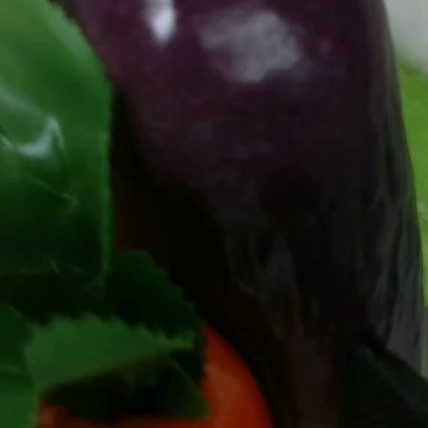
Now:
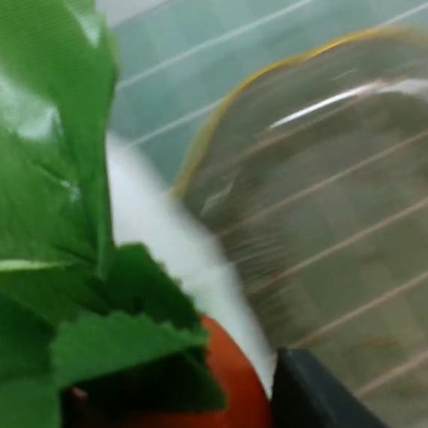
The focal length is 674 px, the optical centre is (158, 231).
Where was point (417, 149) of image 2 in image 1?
out of view
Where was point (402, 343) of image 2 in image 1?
out of view
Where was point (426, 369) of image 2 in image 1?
out of view
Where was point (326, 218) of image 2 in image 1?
out of view
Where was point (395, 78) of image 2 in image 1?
out of view
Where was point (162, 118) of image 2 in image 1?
out of view
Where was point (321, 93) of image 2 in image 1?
out of view
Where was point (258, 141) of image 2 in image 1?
out of view
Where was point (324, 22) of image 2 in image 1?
out of view
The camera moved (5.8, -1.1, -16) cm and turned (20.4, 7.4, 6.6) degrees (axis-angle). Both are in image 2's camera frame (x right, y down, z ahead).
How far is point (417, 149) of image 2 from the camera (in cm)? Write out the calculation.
Same point in image 1: out of view, so can't triangulate
Depth ~ 44.5 cm
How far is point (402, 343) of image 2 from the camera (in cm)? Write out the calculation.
Same point in image 1: out of view, so can't triangulate
Depth ~ 40.1 cm
